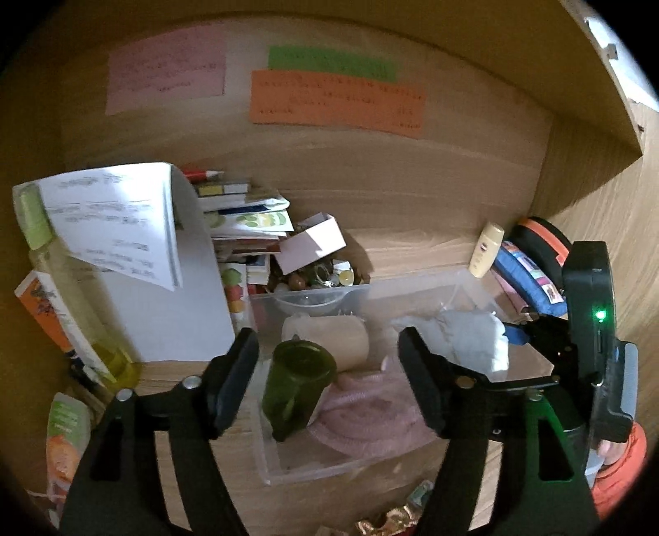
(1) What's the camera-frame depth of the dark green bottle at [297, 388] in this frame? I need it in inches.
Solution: 5.1 inches.
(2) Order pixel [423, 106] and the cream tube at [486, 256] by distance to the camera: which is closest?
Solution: Pixel [423, 106].
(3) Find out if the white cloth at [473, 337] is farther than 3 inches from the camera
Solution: Yes.
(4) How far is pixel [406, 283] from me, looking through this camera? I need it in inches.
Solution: 10.3 inches.
